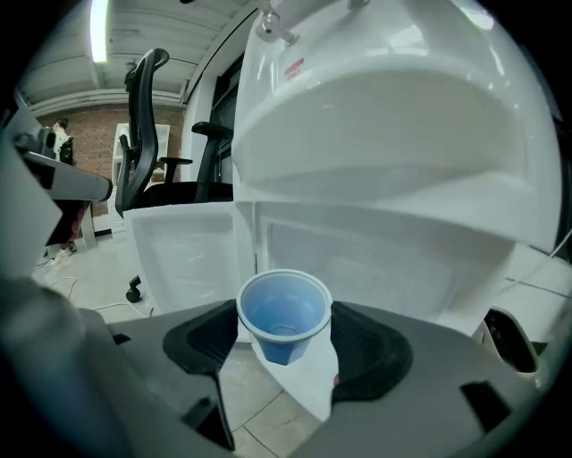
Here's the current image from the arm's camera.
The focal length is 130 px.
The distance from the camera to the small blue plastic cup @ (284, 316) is 10.3 centimetres.
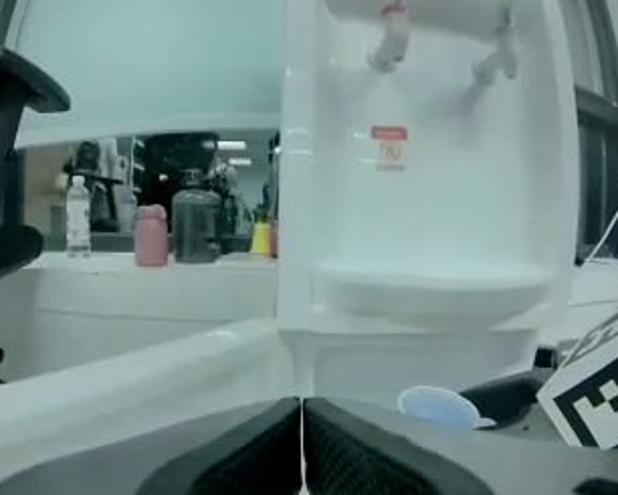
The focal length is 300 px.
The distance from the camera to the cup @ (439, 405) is 26.6 centimetres.
